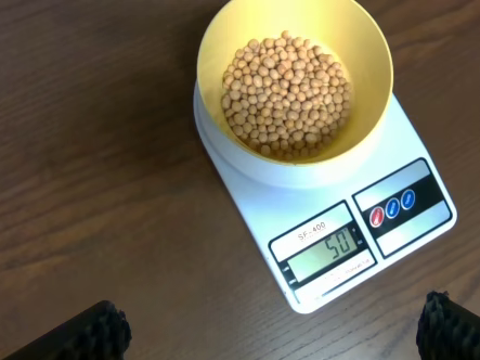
Say the move that gets the fingers lined up with the bowl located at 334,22. Give it in cm. Tell me briefly. 4.1 centimeters to the right and 7.4 centimeters up, roughly.
After going 9.1 centimeters forward, am I still short of the blue round button located at 409,195? Yes
I'd like the distance from the camera to the bowl. Give it in cm. Tell me briefly. Roughly 23.5 centimeters from the viewpoint.
In image terms, is the blue round button located at 409,195 left of the end effector? No
Say whether the white scale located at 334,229 is less than 43 centimeters from the pincer tips. Yes
